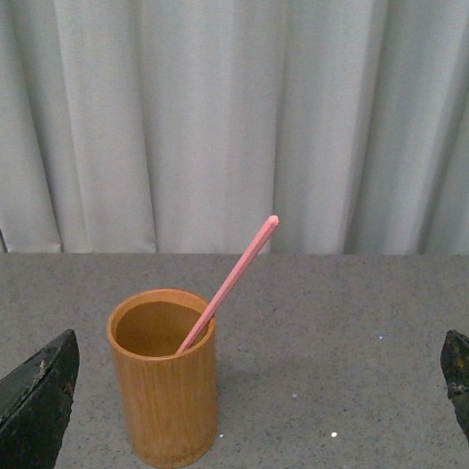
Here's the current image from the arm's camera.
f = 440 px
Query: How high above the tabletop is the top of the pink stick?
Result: 8.2 in.
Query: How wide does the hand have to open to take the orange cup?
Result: 2.9 in.
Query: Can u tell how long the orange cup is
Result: 5.8 in.
